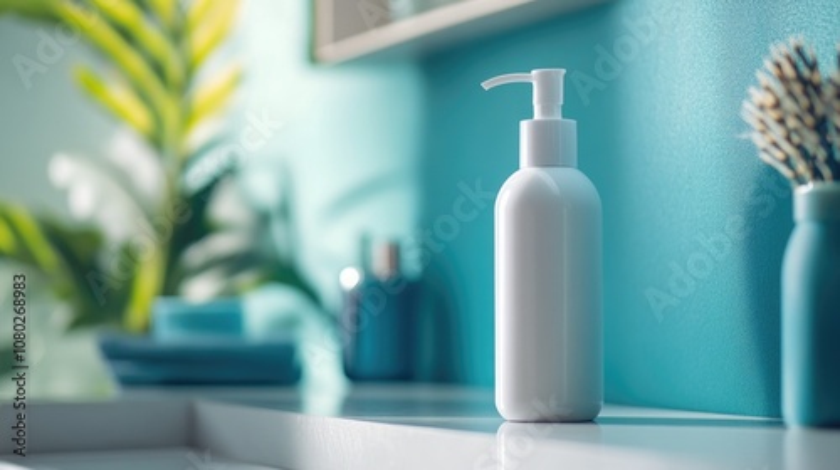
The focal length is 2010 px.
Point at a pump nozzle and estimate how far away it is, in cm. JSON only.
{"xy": [541, 89], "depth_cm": 110.3}
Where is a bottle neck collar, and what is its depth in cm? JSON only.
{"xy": [548, 143], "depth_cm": 109.7}
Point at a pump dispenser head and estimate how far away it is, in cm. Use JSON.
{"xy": [546, 121], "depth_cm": 109.4}
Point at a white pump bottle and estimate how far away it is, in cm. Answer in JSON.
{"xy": [546, 271], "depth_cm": 107.7}
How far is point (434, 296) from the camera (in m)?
1.515
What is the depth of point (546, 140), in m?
1.097
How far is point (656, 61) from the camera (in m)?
1.243
